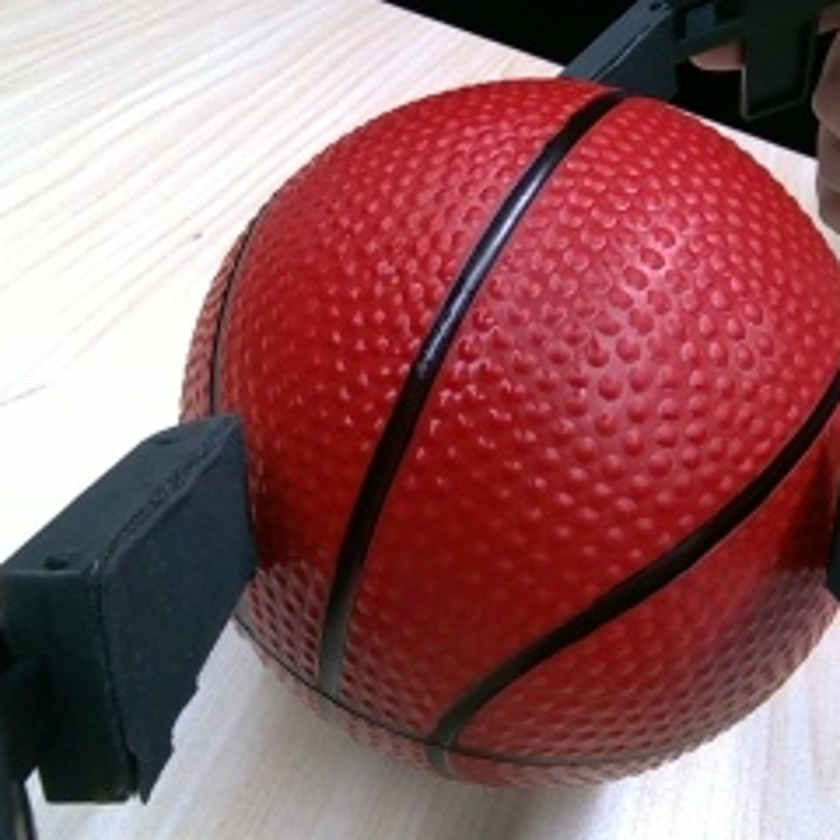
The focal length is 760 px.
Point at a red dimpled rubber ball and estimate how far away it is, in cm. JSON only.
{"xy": [533, 355], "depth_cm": 8.1}
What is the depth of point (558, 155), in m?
0.088
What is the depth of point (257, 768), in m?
0.160
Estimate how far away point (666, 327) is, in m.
0.083
